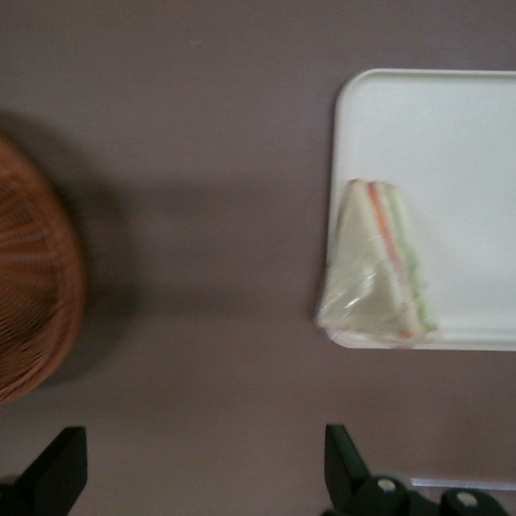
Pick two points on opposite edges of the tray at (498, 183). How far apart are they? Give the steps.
Actual span ≈ 27.3 cm
Edges: (464, 349), (468, 71)
Apparent span = sqrt((468 - 464)^2 + (349 - 71)^2) = 278 px
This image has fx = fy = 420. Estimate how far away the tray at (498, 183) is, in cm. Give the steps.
Depth = focal length * actual span / apparent span = 420 * 27.3 / 278 = 41.2 cm
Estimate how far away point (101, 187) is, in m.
0.401
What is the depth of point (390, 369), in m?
0.453
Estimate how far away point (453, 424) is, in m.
0.471
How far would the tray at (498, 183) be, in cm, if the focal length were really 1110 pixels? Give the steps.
Depth = focal length * actual span / apparent span = 1110 * 27.3 / 278 = 109.0 cm
